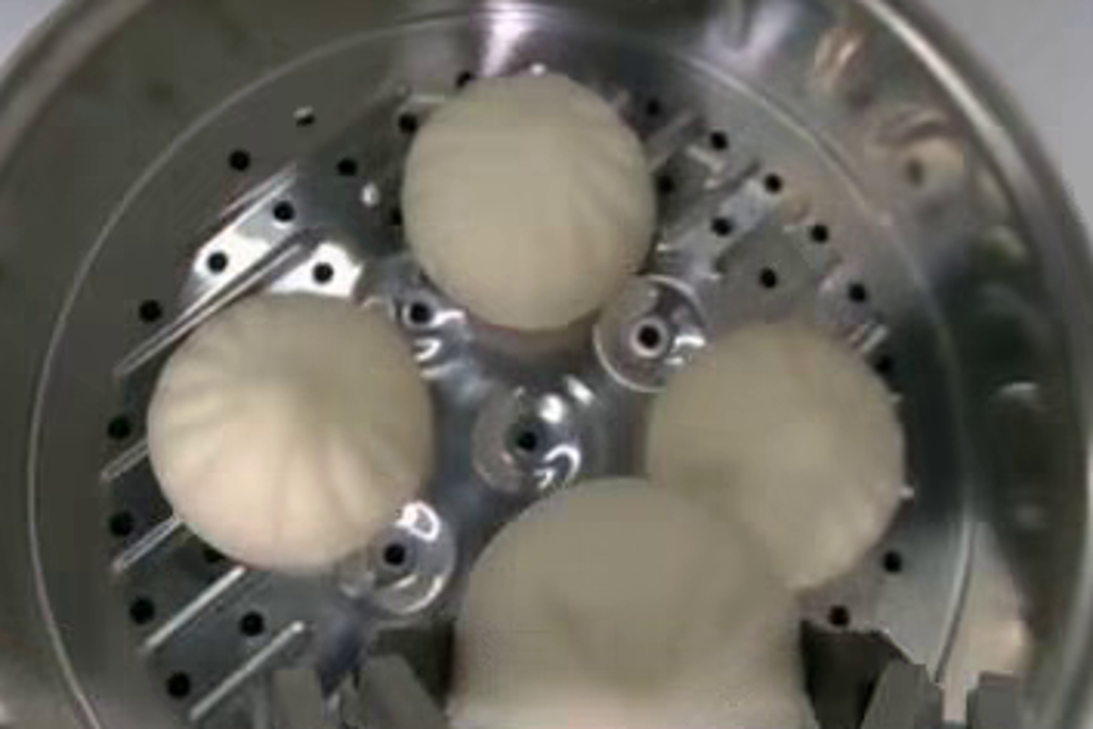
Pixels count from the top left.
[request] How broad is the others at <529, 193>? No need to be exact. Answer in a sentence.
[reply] I'd estimate 7 centimeters.
